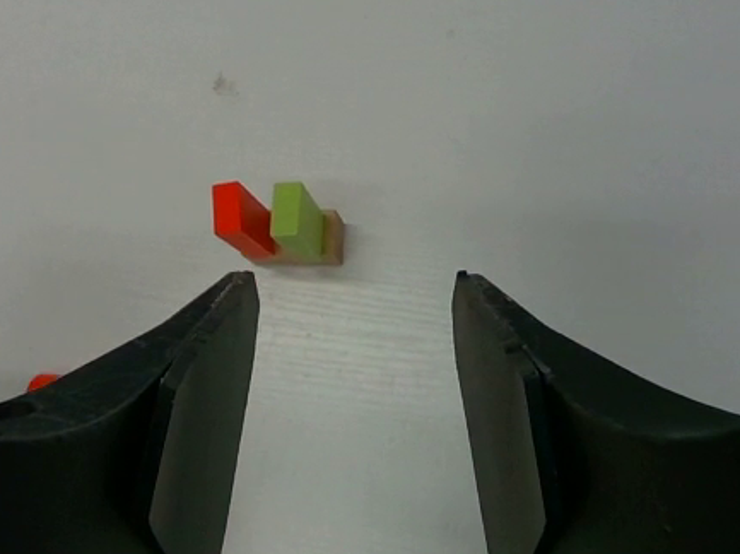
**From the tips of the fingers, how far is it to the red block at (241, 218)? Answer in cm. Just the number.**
16.4

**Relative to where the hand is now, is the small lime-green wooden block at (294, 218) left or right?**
left

